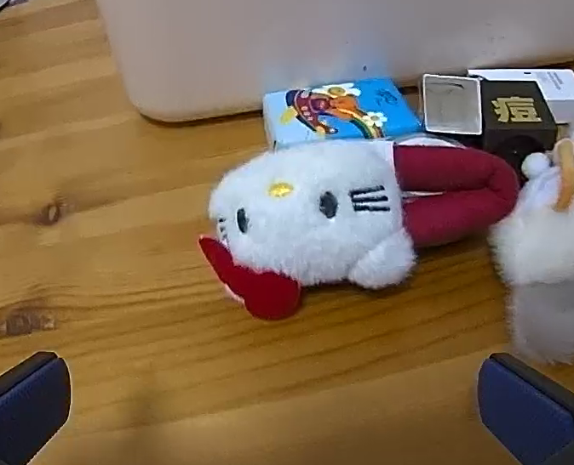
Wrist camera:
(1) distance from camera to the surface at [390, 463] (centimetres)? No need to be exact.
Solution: Roughly 18 cm
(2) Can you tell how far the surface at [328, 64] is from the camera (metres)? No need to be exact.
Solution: Roughly 0.30 m
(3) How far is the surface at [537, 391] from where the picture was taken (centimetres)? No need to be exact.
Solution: Roughly 11 cm
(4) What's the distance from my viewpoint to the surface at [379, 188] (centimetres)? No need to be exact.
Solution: Roughly 21 cm
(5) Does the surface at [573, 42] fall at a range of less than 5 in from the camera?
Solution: No
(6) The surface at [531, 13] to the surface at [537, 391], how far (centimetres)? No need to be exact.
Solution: Roughly 25 cm
